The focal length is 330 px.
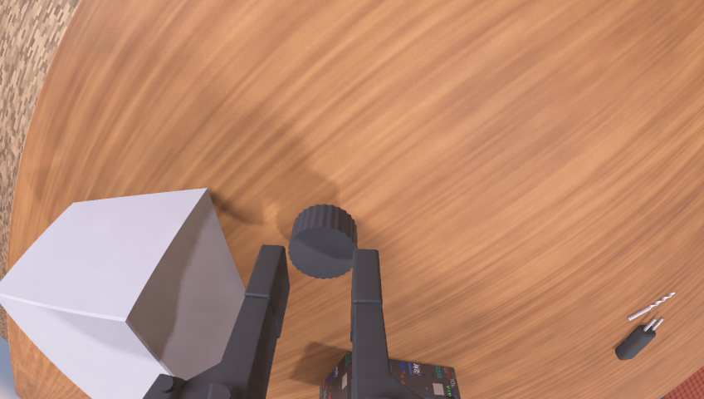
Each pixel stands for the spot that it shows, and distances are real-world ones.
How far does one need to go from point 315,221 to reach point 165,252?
59 mm

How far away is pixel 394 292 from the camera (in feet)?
0.56

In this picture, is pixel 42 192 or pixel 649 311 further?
pixel 649 311

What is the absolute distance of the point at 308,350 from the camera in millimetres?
200

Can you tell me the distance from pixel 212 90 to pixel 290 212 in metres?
0.06

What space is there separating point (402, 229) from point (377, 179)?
29mm

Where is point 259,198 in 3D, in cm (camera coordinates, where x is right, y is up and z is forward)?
(-4.0, 0.1, 13.9)

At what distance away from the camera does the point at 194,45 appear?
0.10 meters

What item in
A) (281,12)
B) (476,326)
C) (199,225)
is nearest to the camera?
(281,12)

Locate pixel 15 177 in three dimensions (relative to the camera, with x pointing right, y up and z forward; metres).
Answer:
(-1.549, 0.101, 0.937)

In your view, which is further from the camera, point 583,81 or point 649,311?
point 649,311

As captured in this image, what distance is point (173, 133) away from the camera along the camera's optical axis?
0.12m

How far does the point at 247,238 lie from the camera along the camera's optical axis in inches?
5.92

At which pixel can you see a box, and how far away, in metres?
[129, 291], 0.082 metres

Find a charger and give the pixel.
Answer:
(638, 340)

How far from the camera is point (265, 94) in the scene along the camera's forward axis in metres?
0.12

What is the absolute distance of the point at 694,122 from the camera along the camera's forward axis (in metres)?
0.11

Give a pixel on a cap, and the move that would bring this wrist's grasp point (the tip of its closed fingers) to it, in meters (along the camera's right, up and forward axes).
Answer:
(323, 242), offset (0.000, 0.009, 0.012)

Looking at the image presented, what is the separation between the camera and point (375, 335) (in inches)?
3.27

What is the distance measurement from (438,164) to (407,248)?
1.79 inches
